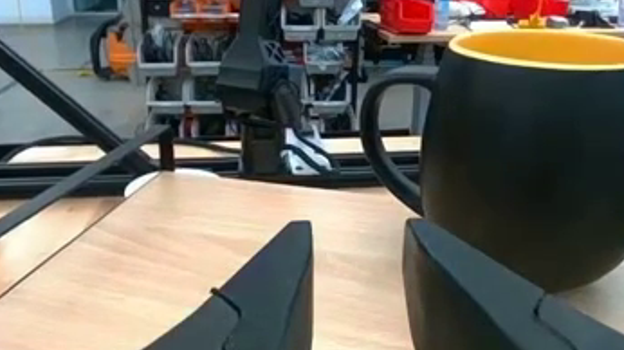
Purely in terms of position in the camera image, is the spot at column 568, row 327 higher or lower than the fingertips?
lower
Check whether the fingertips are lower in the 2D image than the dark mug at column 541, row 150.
yes
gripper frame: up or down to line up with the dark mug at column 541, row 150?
down
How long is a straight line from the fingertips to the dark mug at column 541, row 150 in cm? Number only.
14.0
